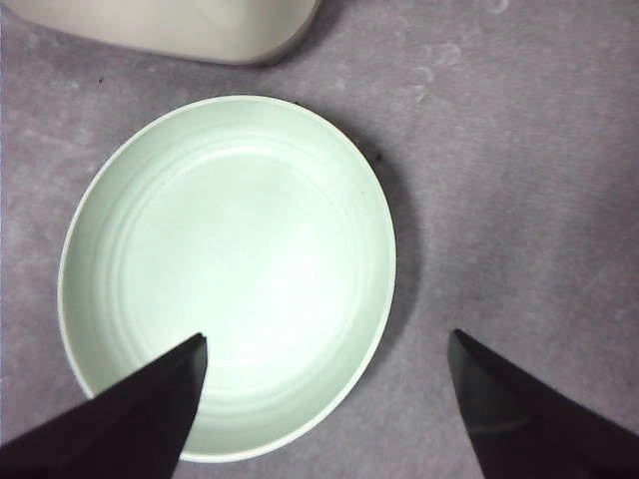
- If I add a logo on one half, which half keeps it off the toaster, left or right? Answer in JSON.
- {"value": "right"}
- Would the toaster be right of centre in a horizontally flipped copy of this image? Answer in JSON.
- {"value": "yes"}
